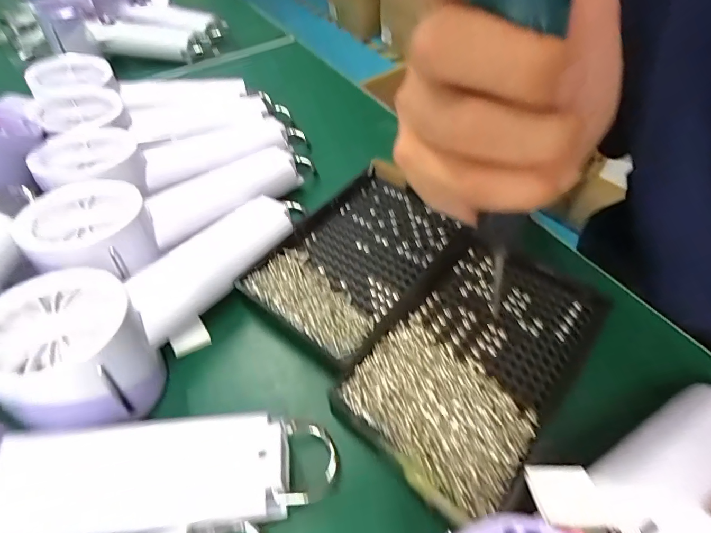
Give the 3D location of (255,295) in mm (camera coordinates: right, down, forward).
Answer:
(-58, 17, 227)

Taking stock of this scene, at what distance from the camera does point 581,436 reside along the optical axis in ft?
0.608

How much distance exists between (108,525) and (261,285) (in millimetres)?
127

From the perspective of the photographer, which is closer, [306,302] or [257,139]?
[306,302]

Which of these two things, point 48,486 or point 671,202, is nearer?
point 48,486

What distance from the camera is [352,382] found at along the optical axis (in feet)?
0.628

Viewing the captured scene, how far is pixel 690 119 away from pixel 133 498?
13.72 inches

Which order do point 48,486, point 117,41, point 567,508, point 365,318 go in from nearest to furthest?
point 567,508
point 48,486
point 365,318
point 117,41

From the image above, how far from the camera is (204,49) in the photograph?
1.499 feet

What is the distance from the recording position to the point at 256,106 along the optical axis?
13.75 inches

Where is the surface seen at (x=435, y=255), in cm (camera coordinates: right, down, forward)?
(5.1, -0.7, 24.7)

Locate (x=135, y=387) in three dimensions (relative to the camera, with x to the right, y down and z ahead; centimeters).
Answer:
(-10.7, 5.9, 18.8)

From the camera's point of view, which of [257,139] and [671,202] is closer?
[671,202]

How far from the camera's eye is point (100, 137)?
0.271 metres

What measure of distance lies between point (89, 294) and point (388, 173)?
0.199 metres

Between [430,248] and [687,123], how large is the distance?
167 mm

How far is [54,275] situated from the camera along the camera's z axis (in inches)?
7.53

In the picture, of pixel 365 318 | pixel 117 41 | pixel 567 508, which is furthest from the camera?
pixel 117 41

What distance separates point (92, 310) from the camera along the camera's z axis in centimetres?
18.1

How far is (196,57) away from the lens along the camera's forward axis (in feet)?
1.498

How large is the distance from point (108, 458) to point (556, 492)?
177mm

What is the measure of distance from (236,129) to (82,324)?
20.7cm

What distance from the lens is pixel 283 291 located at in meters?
0.230
